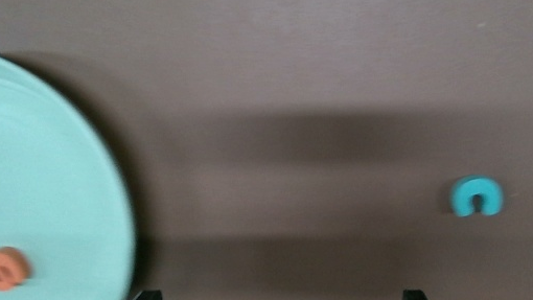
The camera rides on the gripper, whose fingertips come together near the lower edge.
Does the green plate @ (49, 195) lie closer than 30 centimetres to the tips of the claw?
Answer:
Yes.
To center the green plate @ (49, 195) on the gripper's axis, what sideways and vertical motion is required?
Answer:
Left: 14.1 centimetres / up: 2.7 centimetres.
